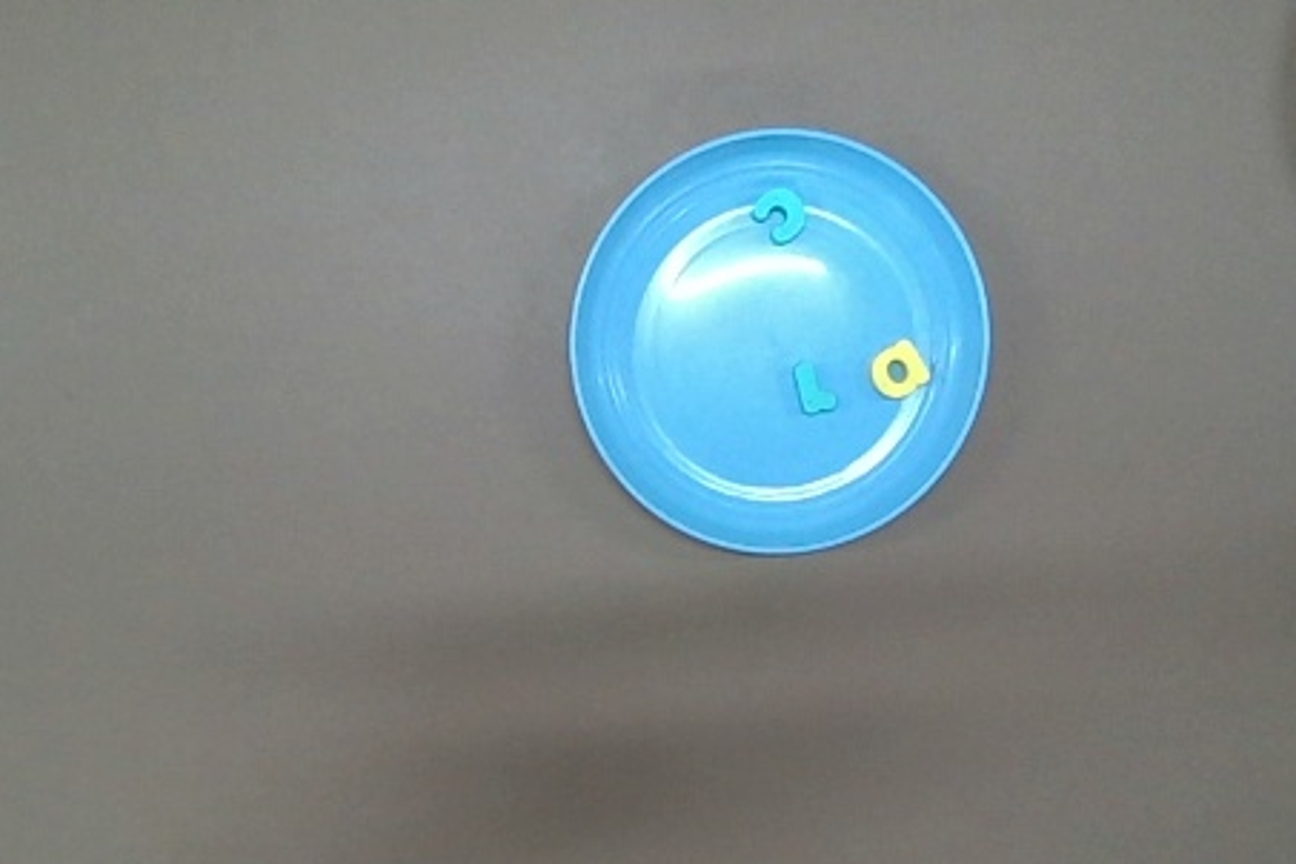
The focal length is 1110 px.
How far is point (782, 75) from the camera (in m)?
0.525
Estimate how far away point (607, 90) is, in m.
0.526
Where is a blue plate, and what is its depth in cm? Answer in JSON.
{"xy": [779, 307], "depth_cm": 53.7}
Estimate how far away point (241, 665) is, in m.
0.571
